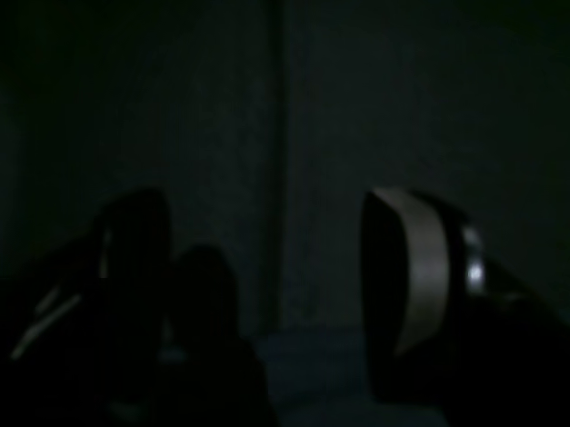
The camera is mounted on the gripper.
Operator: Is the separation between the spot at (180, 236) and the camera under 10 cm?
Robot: No
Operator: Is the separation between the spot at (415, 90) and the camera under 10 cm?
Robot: No
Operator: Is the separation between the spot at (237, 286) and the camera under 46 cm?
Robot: Yes
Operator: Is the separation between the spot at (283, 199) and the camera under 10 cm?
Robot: No
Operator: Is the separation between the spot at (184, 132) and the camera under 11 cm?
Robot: No
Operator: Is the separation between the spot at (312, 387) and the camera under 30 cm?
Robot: Yes
